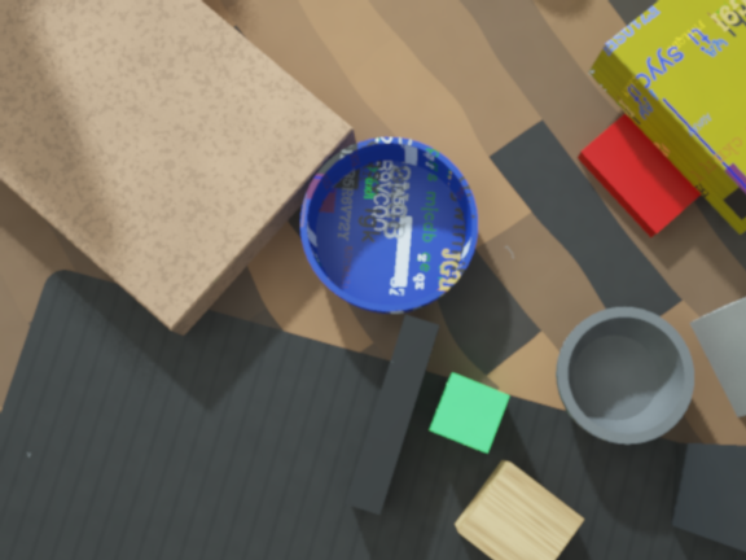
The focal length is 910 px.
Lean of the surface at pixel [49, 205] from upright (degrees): 90°
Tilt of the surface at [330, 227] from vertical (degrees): 90°
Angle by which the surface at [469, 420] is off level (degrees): 0°
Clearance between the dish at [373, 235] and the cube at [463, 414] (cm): 3 cm
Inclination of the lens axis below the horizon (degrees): 80°
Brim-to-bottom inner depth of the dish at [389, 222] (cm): 2 cm
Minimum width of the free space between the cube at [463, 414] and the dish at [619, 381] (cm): 2 cm
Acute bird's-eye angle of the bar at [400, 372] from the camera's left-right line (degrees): 72°
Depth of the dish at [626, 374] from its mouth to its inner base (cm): 2 cm
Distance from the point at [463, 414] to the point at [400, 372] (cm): 3 cm
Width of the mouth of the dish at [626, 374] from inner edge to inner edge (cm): 5 cm
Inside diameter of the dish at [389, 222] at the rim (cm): 7 cm
